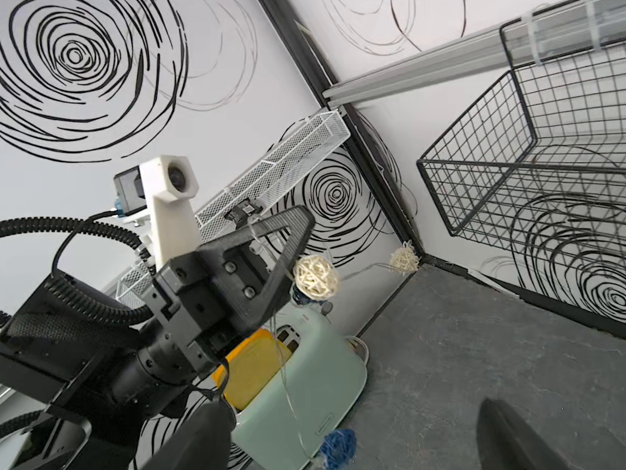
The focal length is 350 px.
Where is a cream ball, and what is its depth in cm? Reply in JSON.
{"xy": [318, 276], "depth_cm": 24.1}
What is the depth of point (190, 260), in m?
0.239
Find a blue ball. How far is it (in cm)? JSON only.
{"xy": [337, 446], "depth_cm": 57.6}
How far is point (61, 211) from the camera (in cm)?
54.5
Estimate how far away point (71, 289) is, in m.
0.243
